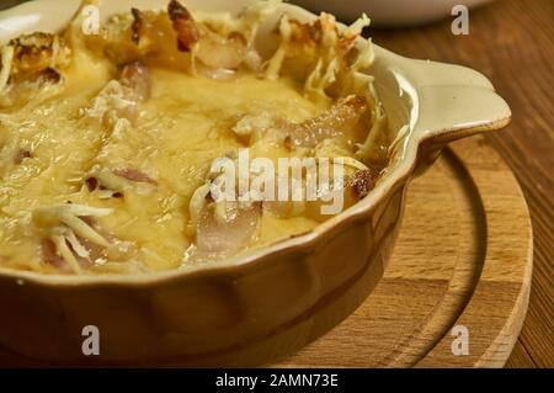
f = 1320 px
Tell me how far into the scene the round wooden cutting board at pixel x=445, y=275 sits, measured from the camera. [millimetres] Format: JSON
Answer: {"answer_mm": 661}
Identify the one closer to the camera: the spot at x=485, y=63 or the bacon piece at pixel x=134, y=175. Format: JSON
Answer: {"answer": "bacon piece at pixel x=134, y=175"}
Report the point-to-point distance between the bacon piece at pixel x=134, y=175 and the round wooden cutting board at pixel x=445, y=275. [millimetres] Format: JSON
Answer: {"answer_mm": 162}
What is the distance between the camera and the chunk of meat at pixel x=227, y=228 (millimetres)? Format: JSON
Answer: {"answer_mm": 614}
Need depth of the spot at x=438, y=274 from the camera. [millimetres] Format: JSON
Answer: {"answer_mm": 661}
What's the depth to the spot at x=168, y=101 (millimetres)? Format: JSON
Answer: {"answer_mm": 710}
